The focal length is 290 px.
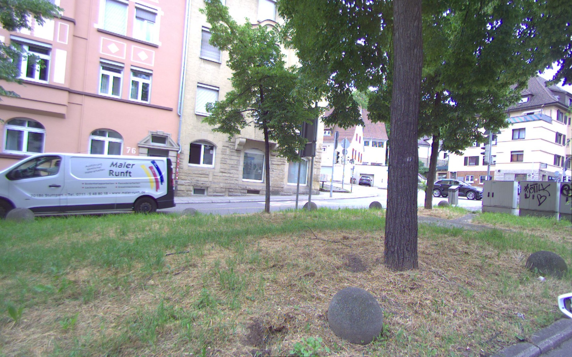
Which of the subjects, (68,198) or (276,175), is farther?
(276,175)

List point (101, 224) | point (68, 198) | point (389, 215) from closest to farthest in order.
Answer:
point (389, 215)
point (101, 224)
point (68, 198)

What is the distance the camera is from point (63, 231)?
17.9ft

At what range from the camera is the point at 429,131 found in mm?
11102

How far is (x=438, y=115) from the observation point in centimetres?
1089

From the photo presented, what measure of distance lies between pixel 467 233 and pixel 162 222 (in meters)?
6.57

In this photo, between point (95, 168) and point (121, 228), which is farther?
point (95, 168)

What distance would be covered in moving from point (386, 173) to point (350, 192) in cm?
1908

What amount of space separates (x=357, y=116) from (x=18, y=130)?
52.2 ft

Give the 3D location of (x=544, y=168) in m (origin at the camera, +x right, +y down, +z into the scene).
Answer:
(35.03, -1.64, 40.14)

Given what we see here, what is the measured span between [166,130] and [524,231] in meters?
16.1

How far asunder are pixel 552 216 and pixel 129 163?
13.8 meters

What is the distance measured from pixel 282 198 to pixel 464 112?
33.8 ft

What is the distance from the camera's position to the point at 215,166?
1789cm

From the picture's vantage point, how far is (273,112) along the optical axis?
23.3 feet

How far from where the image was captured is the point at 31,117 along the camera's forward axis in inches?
540

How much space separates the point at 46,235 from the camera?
16.6 ft

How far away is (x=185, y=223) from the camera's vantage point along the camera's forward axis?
6268mm

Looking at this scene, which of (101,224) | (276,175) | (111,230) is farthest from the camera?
(276,175)

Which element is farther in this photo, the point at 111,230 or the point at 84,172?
the point at 84,172

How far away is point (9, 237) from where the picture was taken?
4838 mm

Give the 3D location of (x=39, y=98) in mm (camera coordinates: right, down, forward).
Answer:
(-11468, -3639, 13501)

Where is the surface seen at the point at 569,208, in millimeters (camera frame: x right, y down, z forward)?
(9927, 960, 10357)
